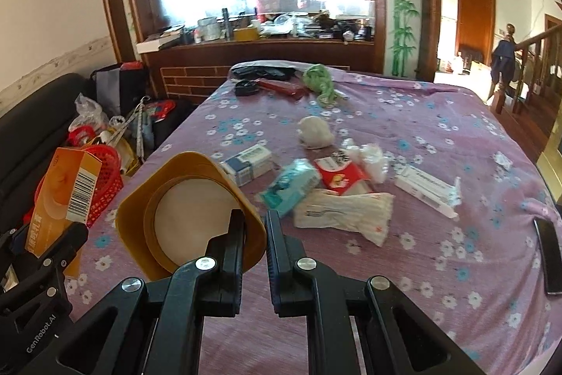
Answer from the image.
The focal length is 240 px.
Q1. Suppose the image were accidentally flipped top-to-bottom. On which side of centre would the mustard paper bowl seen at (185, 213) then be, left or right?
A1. left

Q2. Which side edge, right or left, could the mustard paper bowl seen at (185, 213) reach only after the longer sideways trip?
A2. right

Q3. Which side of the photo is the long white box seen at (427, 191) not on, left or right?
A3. left

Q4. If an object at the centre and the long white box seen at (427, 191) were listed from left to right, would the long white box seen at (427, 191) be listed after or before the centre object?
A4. after

